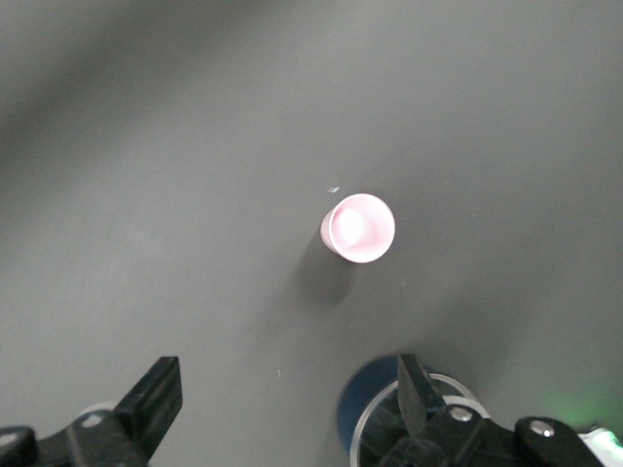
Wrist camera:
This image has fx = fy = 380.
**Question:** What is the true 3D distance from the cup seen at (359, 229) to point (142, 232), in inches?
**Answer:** 10.1in

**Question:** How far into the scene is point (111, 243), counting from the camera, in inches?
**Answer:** 17.1in

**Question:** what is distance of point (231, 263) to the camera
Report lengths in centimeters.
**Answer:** 46.4cm

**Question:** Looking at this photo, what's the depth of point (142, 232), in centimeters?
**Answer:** 44.1cm

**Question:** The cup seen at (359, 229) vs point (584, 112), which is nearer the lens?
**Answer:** the cup seen at (359, 229)

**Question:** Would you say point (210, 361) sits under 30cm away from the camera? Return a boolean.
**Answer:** false

